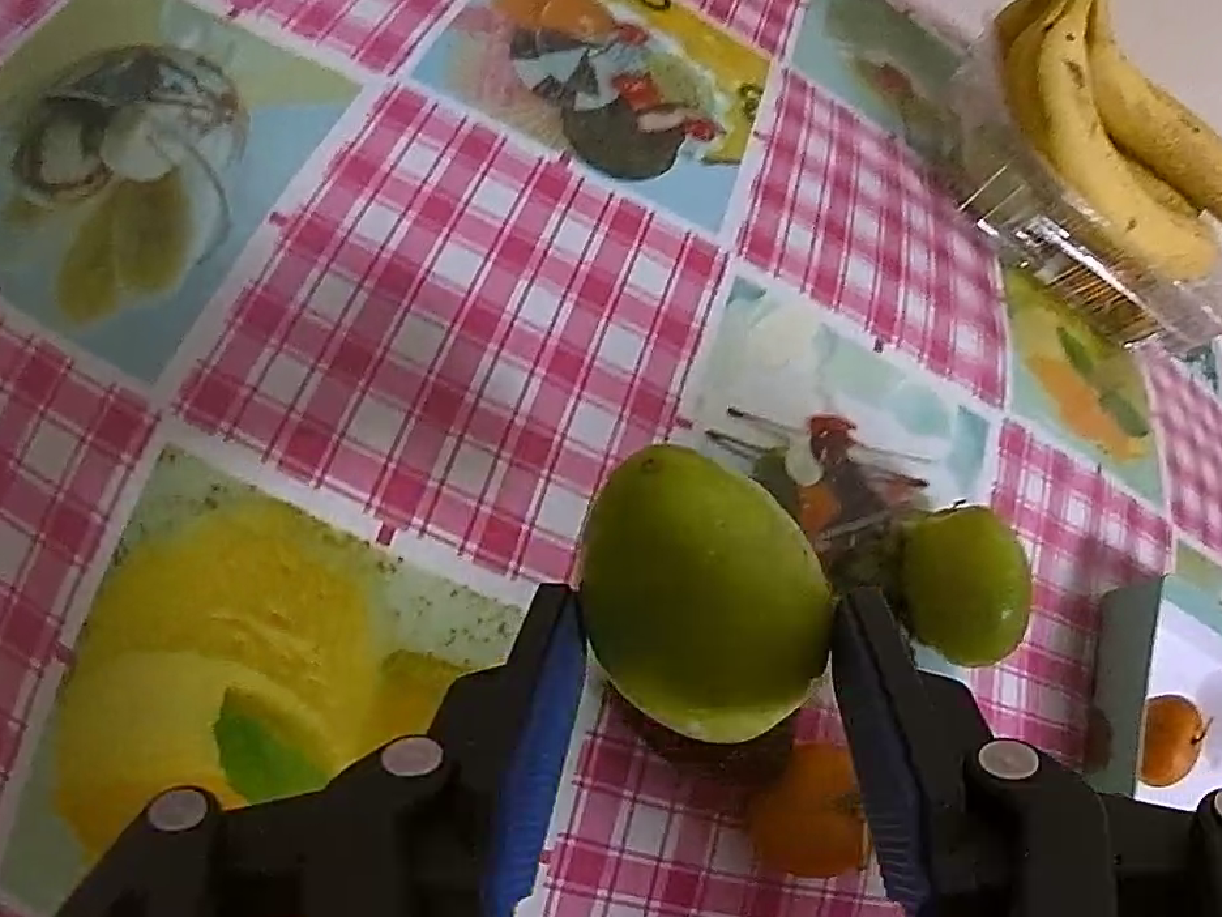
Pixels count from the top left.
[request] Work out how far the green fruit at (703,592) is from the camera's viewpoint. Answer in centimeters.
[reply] 10.5
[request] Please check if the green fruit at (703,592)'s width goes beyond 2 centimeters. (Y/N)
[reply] Y
